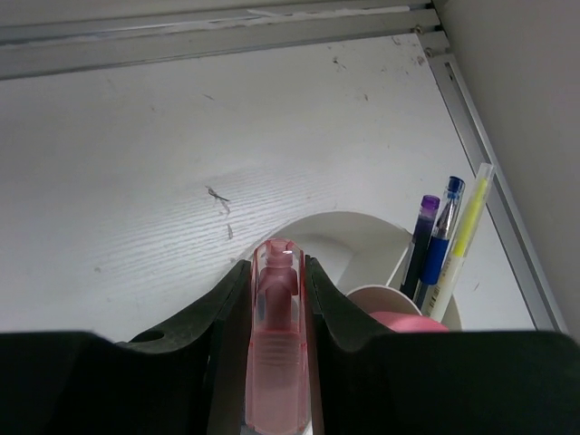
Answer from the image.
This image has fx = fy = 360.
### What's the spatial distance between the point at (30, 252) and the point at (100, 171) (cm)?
Straight line: 6.9 centimetres.

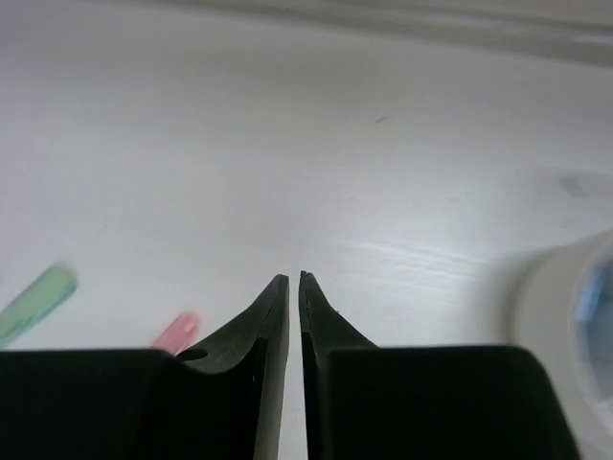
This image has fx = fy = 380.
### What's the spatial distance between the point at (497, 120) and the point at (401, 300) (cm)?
Straight line: 17.9 centimetres.

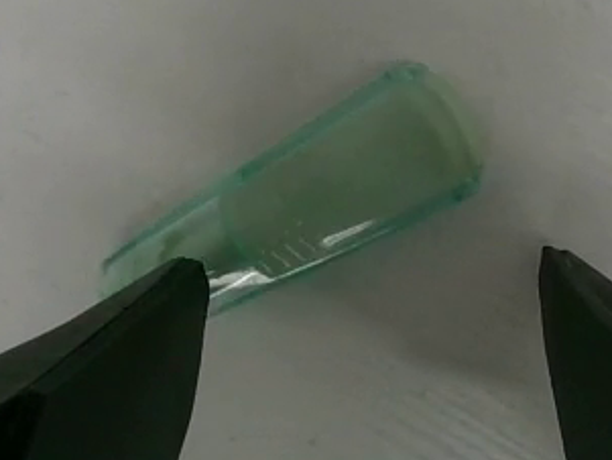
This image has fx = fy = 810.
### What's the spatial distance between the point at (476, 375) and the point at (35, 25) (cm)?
Straight line: 11.7 centimetres.

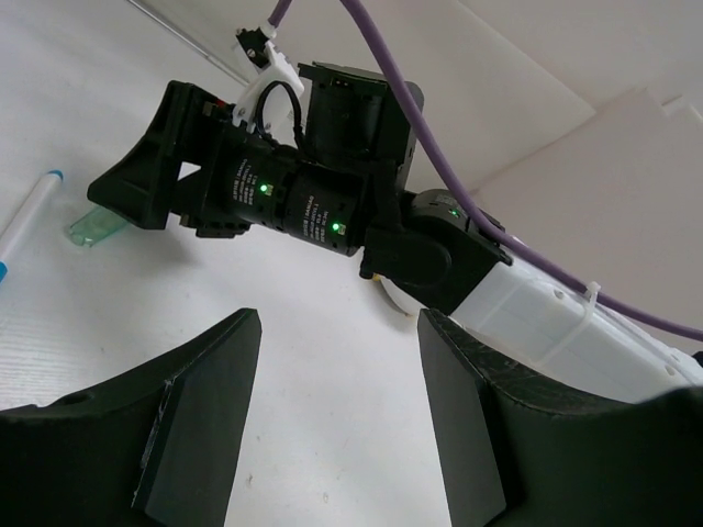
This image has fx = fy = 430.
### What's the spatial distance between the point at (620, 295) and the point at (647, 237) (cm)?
Straight line: 11.2 centimetres.

